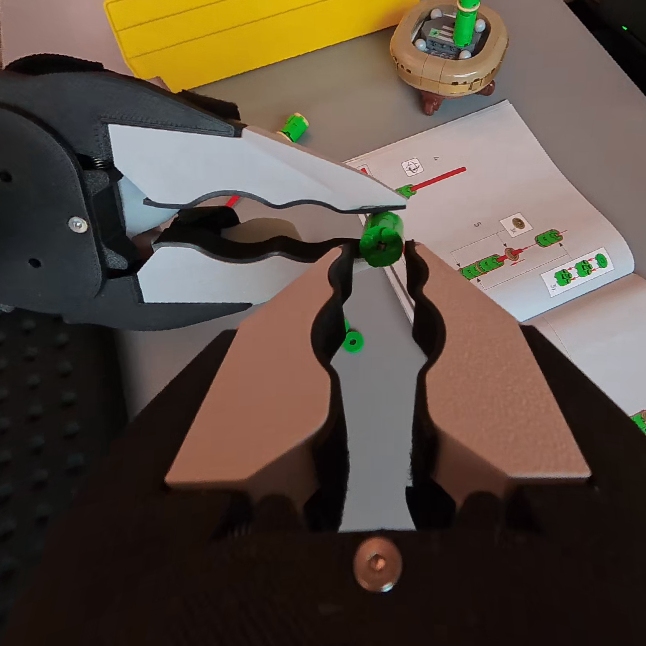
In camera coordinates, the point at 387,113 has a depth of 360 millimeters.
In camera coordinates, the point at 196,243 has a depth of 157 millimeters.
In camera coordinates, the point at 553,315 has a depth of 279 millimeters.
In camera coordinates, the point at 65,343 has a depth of 324 millimeters.
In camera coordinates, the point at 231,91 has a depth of 399 millimeters.
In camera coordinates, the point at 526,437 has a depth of 67 millimeters.
